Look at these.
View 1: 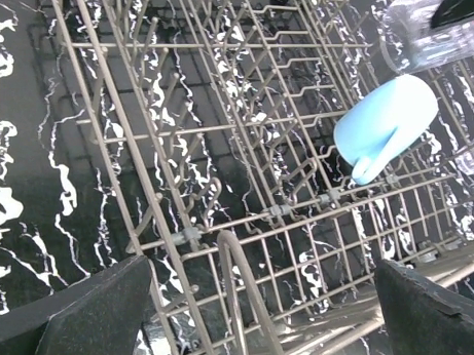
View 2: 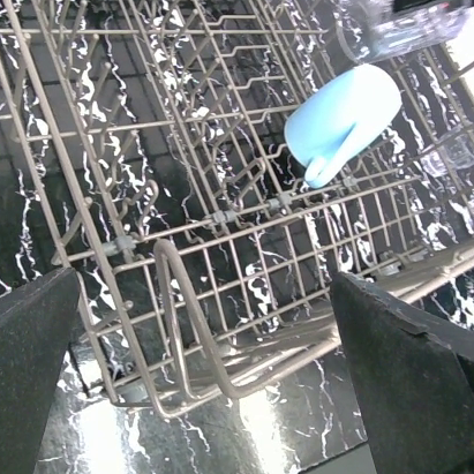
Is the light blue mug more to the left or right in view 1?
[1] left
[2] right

[2]

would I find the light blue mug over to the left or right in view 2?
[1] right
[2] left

[1]

